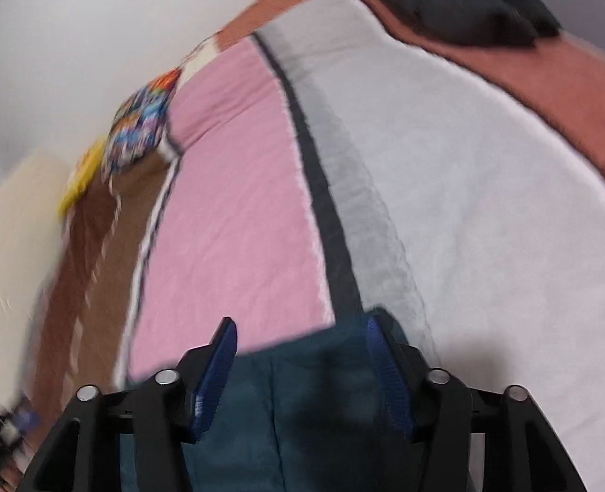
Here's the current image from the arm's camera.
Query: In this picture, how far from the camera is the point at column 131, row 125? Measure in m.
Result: Approximately 0.787 metres
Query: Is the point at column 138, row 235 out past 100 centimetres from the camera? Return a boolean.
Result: False
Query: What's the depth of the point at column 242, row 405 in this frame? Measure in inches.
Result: Approximately 8.9 inches
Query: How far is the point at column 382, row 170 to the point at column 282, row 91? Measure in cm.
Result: Approximately 47.1 centimetres
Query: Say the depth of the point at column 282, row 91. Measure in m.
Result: Approximately 0.651 metres
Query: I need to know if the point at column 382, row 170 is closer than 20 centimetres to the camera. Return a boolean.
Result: False
